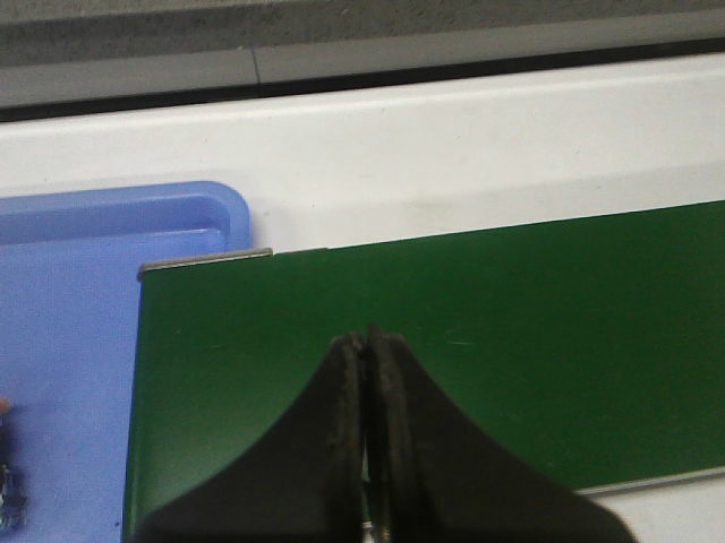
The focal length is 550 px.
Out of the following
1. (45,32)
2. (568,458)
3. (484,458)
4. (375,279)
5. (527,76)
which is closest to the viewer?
(484,458)

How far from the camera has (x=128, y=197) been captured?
15.18 inches

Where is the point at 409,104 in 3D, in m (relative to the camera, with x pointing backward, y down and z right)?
(-0.468, -0.120, 0.039)

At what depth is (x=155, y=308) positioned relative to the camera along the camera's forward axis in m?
0.309

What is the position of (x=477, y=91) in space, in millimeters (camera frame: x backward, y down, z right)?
(-474, -132, 97)

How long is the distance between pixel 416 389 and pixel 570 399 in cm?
23.0

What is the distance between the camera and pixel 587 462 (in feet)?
0.899

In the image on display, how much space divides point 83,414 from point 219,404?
0.118m

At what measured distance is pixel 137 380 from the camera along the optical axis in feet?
0.961

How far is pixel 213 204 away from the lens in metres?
0.390

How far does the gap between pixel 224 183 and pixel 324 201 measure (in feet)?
0.260

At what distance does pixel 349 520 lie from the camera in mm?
63

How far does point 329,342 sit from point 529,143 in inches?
9.91

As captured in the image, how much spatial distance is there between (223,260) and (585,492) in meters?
0.223

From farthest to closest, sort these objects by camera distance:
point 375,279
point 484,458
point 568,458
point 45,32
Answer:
point 45,32 → point 375,279 → point 568,458 → point 484,458

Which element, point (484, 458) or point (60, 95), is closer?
point (484, 458)

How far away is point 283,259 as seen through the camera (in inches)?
12.71

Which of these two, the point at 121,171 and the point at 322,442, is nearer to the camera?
the point at 322,442

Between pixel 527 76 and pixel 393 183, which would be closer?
pixel 393 183

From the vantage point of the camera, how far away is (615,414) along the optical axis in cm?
28.5

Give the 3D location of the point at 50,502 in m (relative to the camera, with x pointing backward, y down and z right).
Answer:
(-0.320, 0.147, -0.179)

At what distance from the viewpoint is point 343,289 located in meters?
0.315

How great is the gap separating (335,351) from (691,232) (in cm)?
30.4
